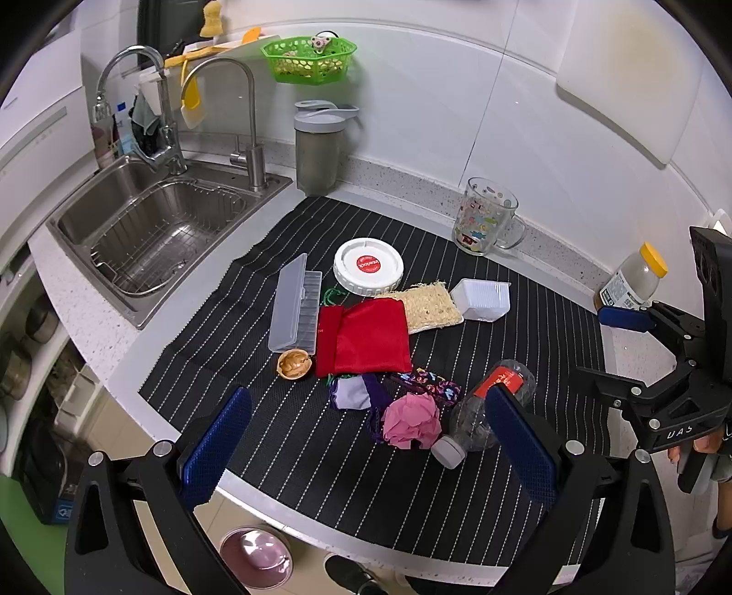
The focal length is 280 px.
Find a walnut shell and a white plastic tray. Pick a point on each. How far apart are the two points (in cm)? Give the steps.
Walnut shell: at (293, 362), depth: about 28.3 cm
White plastic tray: at (482, 300), depth: about 33.3 cm
Offset across the image: about 23.0 cm
Depth offset = 33.3 - 28.3 = 5.0 cm
Straight-line distance = sqrt(offset across the image^2 + depth offset^2) = sqrt(23.0^2 + 5.0^2) = 23.5 cm
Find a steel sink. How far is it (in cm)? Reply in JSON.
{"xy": [151, 228], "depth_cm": 50.8}
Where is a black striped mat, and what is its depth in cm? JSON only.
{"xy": [284, 439], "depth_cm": 24.6}
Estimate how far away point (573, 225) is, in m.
0.40
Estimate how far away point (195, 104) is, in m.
0.31
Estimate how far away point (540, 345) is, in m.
0.36
